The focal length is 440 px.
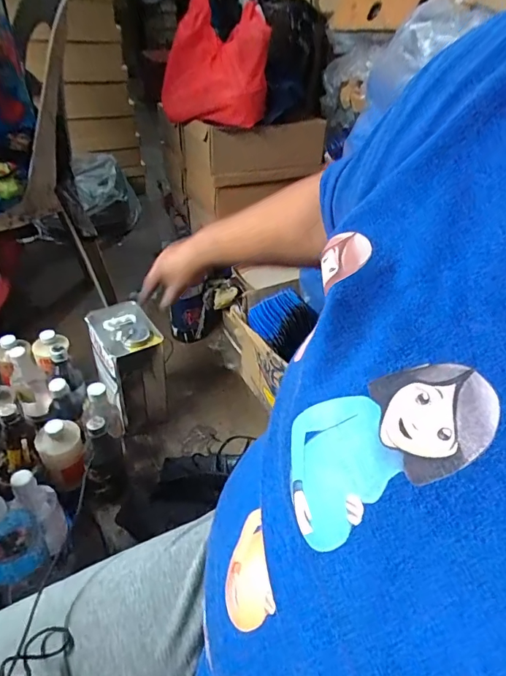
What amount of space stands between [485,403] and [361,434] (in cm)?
4.5

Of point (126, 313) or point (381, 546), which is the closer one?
point (381, 546)

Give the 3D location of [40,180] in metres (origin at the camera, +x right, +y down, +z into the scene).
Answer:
(-0.421, -0.313, 0.876)

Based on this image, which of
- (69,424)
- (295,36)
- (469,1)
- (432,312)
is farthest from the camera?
(295,36)

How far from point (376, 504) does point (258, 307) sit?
0.760 m

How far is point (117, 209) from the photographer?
1.583m

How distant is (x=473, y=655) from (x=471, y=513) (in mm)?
38

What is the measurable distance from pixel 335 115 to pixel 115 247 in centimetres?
86.2

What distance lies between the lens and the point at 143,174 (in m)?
1.783

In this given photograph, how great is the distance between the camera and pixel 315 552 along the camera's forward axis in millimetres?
162

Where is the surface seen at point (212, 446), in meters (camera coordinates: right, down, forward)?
(-0.087, 0.233, 0.939)

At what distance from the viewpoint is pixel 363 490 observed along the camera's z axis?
157 millimetres

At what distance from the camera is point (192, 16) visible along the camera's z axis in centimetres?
89.1

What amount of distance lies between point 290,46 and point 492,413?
1.102m

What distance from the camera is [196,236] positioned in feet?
1.739

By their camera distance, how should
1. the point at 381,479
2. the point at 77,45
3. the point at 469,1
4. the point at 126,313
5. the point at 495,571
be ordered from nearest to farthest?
the point at 495,571
the point at 381,479
the point at 469,1
the point at 126,313
the point at 77,45

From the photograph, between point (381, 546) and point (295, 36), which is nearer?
point (381, 546)

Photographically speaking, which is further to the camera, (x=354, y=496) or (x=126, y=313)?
(x=126, y=313)

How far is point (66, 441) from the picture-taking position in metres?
0.772

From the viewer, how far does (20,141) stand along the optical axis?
31.84 inches

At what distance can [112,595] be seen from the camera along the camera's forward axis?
0.301m

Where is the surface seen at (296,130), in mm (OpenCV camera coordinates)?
(105, -494, 1044)

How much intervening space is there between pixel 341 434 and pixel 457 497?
45 mm
